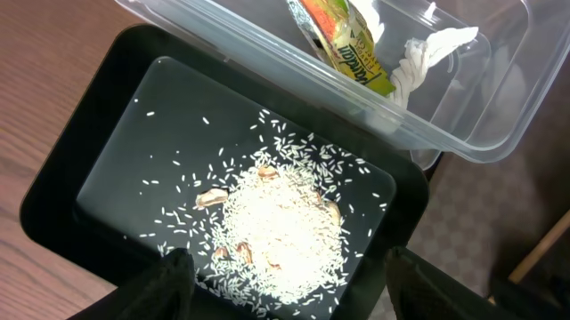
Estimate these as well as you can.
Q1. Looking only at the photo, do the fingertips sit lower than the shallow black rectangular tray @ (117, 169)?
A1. Yes.

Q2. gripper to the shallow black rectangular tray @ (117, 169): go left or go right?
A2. Left.

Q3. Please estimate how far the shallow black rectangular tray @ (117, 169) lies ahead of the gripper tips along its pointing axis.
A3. 15.5 cm.

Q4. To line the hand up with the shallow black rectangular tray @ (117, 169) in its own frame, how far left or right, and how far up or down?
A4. Left 15.1 cm, down 4.7 cm.

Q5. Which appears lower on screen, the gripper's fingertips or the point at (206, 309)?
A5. The point at (206, 309).

